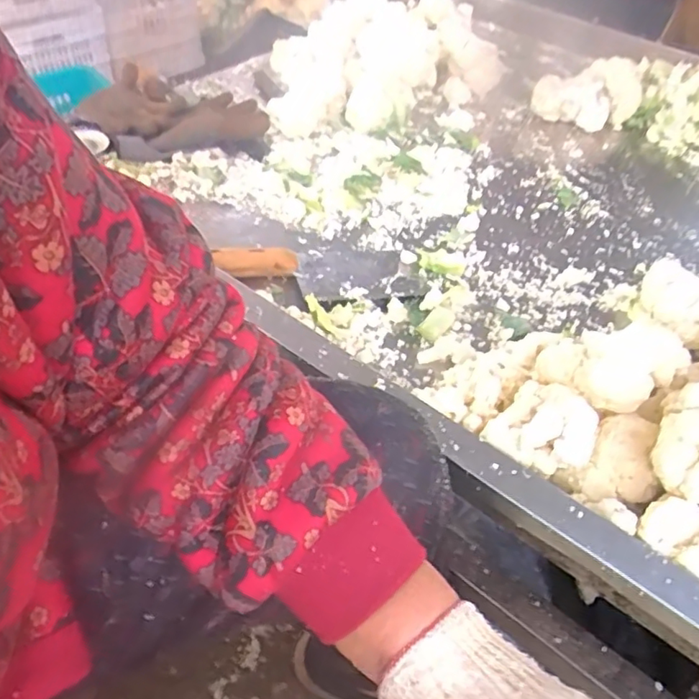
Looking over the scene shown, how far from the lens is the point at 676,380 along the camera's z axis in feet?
1.646

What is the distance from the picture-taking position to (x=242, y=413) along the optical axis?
0.289 metres

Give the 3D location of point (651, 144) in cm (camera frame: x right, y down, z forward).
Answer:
(52.7, -35.9, 100.1)

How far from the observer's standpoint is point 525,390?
0.477m

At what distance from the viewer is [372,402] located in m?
0.373

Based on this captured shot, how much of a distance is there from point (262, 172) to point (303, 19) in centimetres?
108.1

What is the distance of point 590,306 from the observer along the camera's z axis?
660 millimetres

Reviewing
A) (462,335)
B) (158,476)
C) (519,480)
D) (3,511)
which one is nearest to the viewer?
(3,511)

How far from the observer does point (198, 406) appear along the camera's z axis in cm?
29.0

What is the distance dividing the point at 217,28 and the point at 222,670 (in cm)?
197.4

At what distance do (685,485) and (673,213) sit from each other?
572 mm

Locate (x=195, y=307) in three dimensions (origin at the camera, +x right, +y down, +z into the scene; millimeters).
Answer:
(-83, -23, 307)

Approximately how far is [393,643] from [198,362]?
0.164 metres

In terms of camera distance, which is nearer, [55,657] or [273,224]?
[55,657]

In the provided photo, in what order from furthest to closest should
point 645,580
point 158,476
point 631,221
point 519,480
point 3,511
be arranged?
point 631,221 > point 519,480 > point 645,580 > point 158,476 > point 3,511

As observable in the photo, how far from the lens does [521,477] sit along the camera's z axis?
417mm

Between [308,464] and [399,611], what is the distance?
0.260 feet

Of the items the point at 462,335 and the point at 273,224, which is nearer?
the point at 462,335

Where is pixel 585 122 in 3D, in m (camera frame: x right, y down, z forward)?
(0.399, -0.384, 0.969)

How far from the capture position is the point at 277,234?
69.3 cm

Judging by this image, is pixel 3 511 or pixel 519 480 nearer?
pixel 3 511

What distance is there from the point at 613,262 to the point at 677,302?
4.56 inches

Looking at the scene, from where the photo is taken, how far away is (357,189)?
758 millimetres
